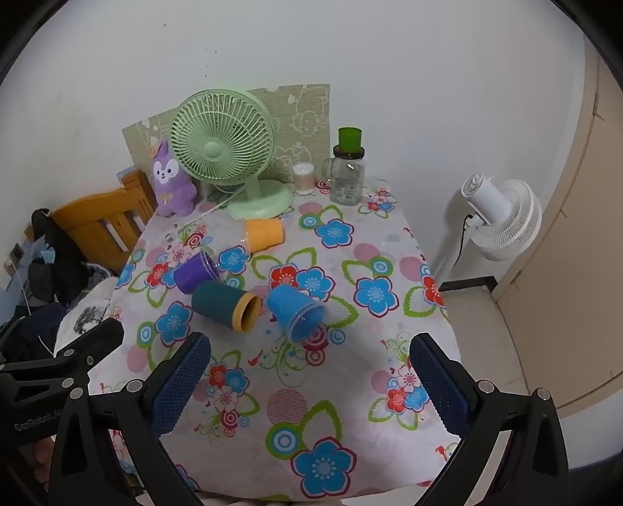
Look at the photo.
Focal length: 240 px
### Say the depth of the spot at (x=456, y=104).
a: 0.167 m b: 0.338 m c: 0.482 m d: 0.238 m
c

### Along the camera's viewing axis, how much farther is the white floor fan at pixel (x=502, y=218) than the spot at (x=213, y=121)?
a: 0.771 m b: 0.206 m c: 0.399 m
b

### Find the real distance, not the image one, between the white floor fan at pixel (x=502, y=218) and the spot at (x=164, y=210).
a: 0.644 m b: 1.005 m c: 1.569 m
b

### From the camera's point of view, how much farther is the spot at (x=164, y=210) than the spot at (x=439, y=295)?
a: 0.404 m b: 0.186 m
b

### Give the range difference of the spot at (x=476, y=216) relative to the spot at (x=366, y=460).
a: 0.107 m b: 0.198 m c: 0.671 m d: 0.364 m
d

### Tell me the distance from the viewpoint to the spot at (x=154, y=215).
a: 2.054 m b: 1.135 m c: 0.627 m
c

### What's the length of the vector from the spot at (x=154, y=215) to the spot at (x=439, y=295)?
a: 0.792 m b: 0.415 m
a

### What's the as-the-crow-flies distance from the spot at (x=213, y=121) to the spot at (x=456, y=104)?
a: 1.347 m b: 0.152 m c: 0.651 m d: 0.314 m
c

